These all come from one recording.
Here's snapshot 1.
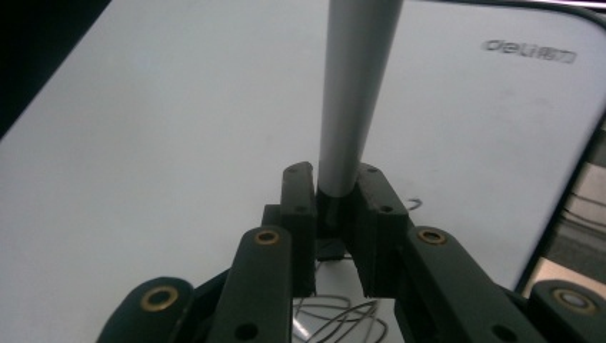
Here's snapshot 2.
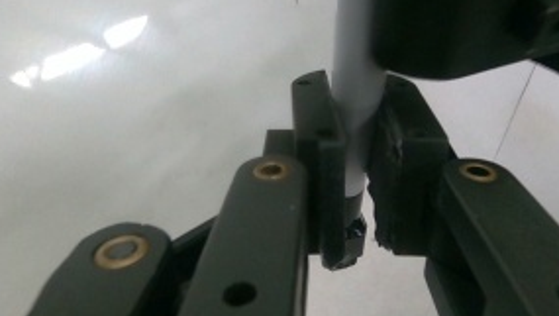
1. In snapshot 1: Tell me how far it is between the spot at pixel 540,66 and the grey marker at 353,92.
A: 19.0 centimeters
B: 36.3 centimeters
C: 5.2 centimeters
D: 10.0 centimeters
D
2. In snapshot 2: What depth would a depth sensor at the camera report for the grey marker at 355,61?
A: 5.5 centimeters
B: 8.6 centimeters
B
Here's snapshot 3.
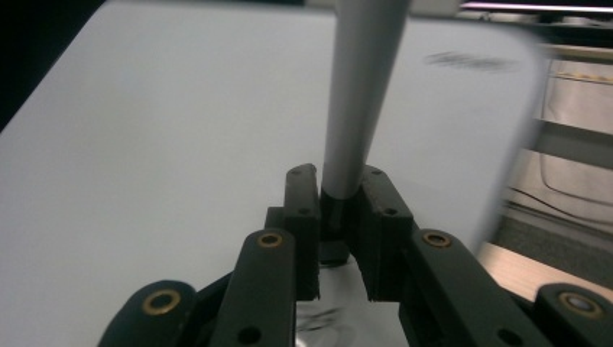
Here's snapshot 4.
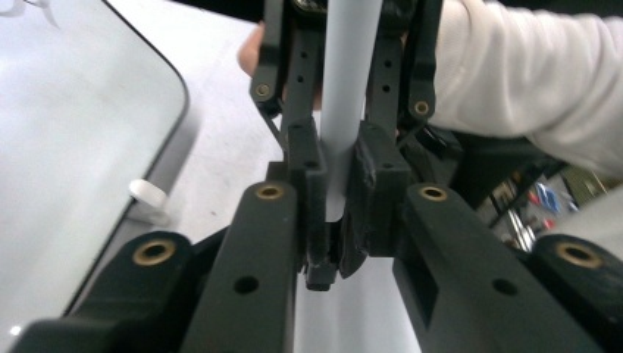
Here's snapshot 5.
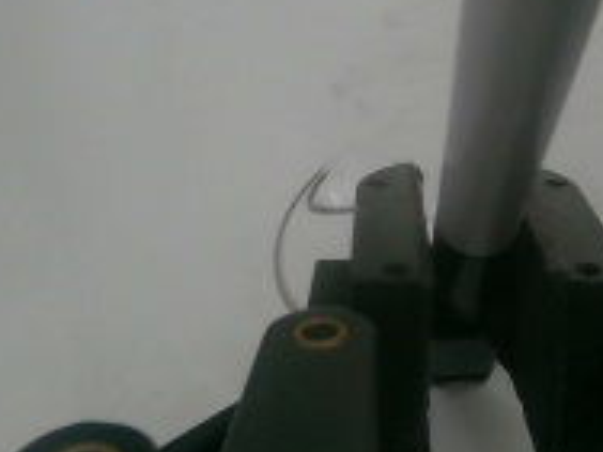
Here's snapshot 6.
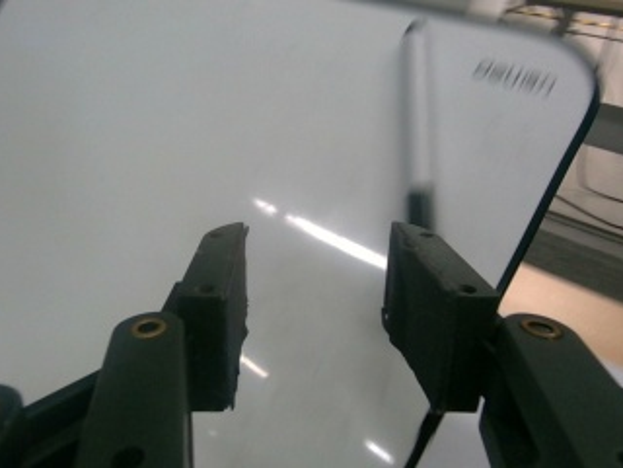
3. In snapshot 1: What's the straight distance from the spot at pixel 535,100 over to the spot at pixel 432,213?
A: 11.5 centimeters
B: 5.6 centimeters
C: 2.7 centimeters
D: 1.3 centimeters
B
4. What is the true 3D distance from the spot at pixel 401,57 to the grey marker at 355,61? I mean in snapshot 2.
0.9 centimeters
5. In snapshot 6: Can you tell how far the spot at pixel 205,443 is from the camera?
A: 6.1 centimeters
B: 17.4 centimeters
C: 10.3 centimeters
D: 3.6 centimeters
B
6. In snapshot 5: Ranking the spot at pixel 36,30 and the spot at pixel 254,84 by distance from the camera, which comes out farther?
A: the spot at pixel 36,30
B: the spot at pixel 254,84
A
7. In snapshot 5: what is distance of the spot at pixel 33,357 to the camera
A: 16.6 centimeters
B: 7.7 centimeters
A
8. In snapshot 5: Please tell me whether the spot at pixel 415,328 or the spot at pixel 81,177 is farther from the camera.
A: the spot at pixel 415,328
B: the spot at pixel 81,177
B
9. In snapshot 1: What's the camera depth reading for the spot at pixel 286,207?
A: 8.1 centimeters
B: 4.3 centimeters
A
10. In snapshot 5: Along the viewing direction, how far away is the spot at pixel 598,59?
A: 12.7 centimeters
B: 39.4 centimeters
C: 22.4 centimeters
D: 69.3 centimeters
A
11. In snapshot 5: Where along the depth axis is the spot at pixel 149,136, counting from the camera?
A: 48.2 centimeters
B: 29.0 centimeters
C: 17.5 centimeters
C
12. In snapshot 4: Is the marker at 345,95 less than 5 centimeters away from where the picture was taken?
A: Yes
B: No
B
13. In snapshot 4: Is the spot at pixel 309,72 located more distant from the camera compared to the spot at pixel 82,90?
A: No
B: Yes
A
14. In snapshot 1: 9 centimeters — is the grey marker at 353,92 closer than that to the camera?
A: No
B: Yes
B
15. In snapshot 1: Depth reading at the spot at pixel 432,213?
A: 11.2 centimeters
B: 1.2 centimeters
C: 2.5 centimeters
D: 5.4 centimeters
A
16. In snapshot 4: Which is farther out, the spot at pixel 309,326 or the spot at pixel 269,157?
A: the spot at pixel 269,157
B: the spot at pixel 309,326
A
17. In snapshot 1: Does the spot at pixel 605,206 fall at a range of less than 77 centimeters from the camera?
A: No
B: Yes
A
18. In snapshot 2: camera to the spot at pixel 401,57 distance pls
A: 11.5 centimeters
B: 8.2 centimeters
B
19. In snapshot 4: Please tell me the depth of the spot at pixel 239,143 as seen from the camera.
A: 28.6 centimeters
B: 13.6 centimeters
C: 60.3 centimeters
A
